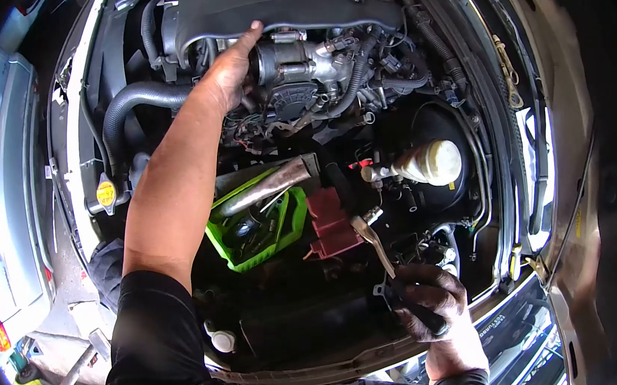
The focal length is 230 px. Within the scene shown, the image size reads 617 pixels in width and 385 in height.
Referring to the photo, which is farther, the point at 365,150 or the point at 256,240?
the point at 365,150

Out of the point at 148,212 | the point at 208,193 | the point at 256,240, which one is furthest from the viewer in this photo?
the point at 256,240

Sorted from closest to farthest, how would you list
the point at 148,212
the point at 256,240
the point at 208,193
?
the point at 148,212 → the point at 208,193 → the point at 256,240

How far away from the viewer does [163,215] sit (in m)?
0.202

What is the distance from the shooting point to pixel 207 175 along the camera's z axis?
0.860 ft

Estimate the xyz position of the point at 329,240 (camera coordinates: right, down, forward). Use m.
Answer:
(0.031, 0.070, 0.330)

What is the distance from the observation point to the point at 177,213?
0.218 meters

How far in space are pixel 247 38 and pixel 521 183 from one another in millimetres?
533

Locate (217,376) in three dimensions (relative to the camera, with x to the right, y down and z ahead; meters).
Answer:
(-0.180, 0.356, 0.316)

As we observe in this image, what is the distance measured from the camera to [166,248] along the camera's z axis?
204mm

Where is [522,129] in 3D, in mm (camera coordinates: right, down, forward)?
(407, -124, 284)

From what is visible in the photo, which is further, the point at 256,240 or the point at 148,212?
the point at 256,240

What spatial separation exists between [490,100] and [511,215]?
0.227 metres

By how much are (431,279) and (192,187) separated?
279mm

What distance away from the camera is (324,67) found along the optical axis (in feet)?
1.083

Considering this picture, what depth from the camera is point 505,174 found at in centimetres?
30.8

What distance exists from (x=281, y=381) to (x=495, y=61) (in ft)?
2.309

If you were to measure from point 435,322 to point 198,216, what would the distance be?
290mm

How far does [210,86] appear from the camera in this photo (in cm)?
25.6

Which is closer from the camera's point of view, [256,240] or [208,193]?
[208,193]

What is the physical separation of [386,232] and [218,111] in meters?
0.487

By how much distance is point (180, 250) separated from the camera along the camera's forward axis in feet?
0.724

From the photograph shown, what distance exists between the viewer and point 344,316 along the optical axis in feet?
1.104
